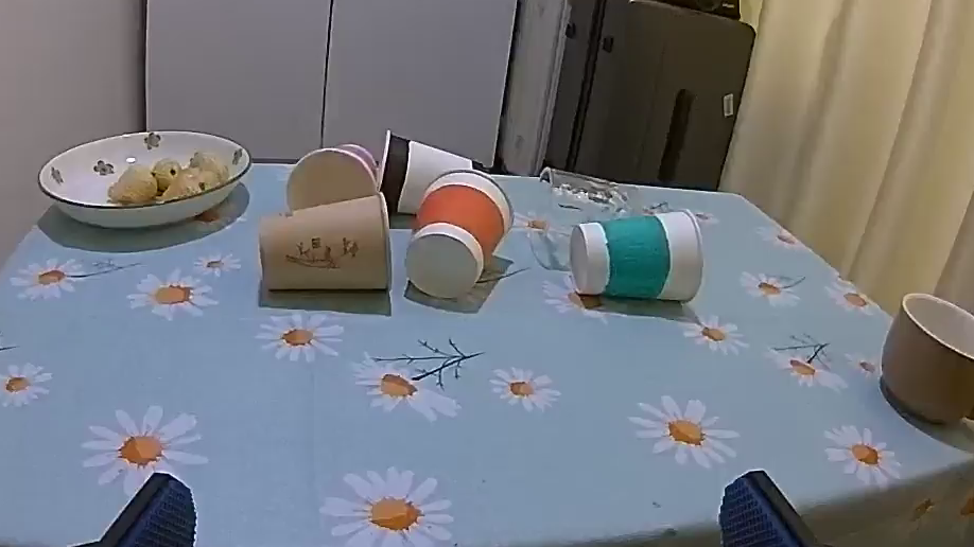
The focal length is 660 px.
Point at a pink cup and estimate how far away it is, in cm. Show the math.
Position in the image: (333, 175)
Edges: (286, 184), (377, 167)
Apparent size = √((377 − 286)² + (184 − 167)²) = 93 px
True size ≈ 7.6 cm
Depth = focal length × true size ÷ apparent size = 660 × 7.6 ÷ 93 = 53.9 cm
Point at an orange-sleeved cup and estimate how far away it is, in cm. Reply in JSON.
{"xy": [458, 233], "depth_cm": 44.9}
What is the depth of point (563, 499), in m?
0.312
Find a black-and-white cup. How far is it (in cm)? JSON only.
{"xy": [421, 170], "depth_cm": 55.7}
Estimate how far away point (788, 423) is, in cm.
38.8
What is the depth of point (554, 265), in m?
0.541
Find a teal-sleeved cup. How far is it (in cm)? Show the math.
Position in the image: (636, 254)
Edges: (633, 215), (640, 300)
Apparent size = √((640 − 633)² + (300 − 215)²) = 85 px
True size ≈ 6.4 cm
Depth = focal length × true size ÷ apparent size = 660 × 6.4 ÷ 85 = 49.7 cm
